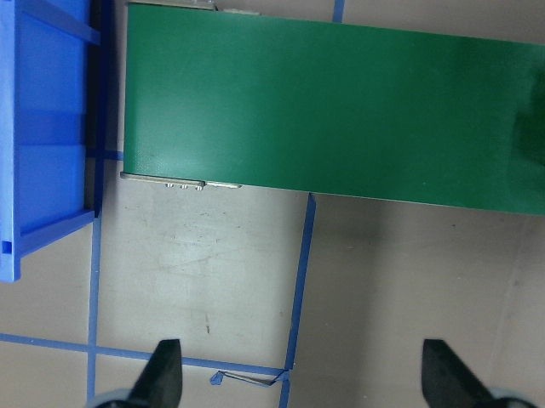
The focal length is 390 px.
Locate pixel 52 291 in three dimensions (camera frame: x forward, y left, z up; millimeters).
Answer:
(466, 263, -102)

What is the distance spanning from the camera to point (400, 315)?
461mm

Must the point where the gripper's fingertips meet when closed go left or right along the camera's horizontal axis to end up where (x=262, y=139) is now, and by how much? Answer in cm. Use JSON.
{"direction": "left", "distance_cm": 2.3}

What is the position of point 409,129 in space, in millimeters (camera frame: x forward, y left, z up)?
(356, -121, 69)

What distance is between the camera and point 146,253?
0.454m

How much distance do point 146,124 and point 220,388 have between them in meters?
0.326

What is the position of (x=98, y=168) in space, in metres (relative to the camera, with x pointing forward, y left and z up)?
(0.437, 0.195, 0.041)

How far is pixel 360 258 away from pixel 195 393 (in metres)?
0.262

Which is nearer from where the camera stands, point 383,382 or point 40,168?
point 40,168

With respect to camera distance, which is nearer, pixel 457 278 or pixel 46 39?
pixel 46 39

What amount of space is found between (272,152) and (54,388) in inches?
16.03

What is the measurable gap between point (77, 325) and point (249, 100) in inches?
13.43

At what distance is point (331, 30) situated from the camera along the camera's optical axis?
1.122 feet

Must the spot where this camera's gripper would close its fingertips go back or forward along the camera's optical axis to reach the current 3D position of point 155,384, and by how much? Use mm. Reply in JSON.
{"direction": "back", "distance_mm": 45}

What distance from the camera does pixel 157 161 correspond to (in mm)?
366

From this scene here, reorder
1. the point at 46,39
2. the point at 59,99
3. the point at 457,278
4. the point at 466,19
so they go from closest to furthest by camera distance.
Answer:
the point at 46,39, the point at 59,99, the point at 466,19, the point at 457,278

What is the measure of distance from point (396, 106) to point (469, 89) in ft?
0.215

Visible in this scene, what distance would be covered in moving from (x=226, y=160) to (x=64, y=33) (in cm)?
18.4

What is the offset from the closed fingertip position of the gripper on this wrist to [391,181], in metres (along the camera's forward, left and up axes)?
(0.205, -0.095, 0.080)

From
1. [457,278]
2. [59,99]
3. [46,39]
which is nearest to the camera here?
[46,39]

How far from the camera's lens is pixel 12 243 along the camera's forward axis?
0.305m

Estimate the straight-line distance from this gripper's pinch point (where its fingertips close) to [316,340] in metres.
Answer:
0.327

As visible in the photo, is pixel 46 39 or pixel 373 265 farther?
pixel 373 265

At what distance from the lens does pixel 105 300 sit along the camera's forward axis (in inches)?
18.36

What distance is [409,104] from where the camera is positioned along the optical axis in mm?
352

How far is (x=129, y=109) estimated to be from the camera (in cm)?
35.8

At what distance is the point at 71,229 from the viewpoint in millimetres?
397
